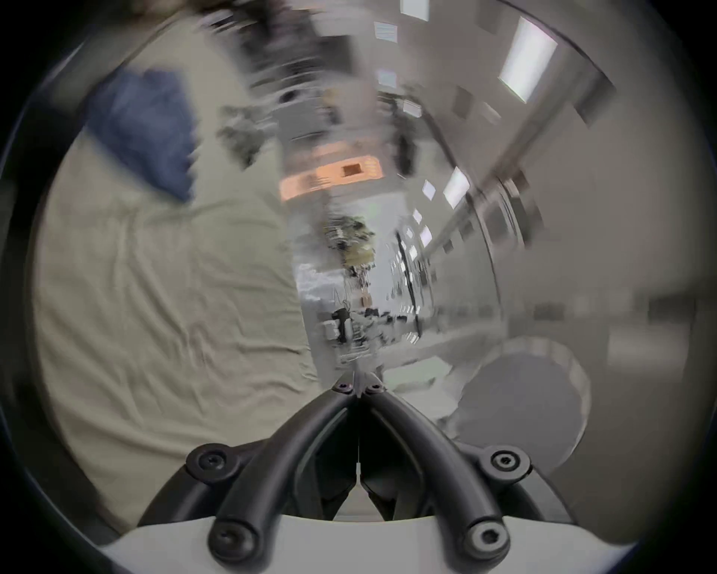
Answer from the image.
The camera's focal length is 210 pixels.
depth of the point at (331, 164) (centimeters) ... 717.8
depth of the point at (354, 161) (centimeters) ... 723.8
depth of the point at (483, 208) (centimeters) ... 329.7
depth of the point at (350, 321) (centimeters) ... 434.1
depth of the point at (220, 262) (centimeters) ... 50.1
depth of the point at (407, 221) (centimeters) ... 773.9
